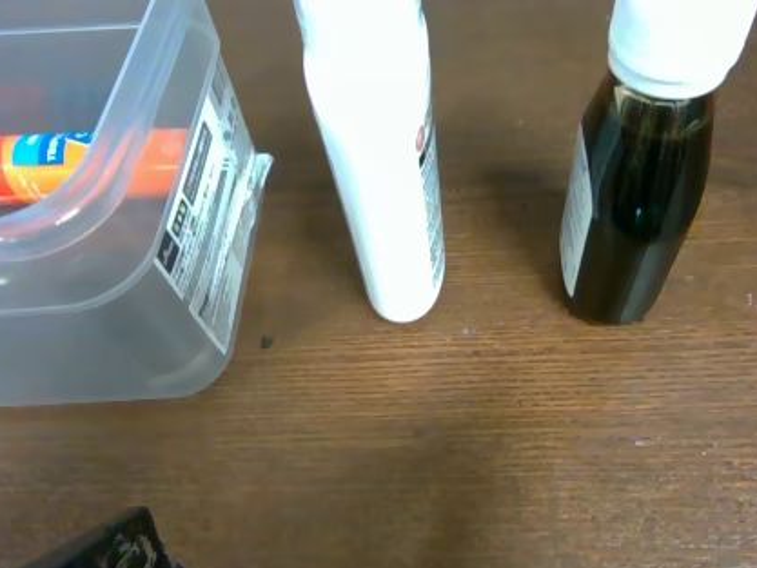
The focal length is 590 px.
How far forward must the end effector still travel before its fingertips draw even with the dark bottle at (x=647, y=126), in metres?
0.08 m

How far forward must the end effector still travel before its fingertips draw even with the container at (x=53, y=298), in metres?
0.06 m

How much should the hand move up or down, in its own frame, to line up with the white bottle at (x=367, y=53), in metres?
up by 0.07 m

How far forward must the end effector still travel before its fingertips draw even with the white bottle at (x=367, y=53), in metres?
0.07 m

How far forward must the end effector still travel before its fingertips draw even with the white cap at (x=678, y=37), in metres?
0.07 m

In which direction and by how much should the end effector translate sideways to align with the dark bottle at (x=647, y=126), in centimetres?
right by 5 cm

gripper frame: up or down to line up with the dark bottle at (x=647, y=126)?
up

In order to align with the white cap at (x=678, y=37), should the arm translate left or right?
right

